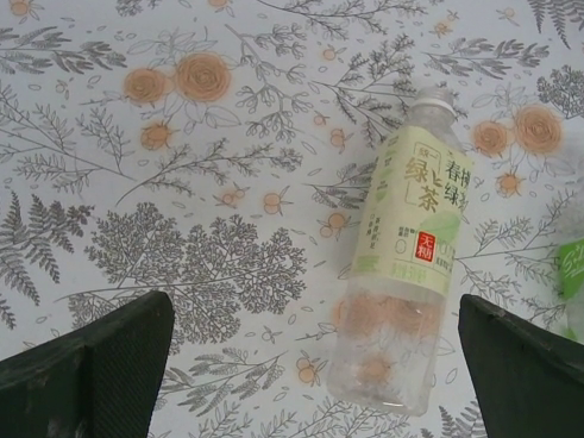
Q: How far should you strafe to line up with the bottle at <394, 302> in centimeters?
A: 4.7 right
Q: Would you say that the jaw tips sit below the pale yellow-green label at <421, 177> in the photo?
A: Yes.
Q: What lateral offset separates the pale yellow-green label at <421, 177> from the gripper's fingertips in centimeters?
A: 6.5 right
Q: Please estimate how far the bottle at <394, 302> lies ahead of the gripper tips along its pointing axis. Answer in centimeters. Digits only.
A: 6.5
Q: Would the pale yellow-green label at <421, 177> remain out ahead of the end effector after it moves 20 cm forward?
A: No.
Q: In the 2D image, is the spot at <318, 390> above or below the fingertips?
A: Below.
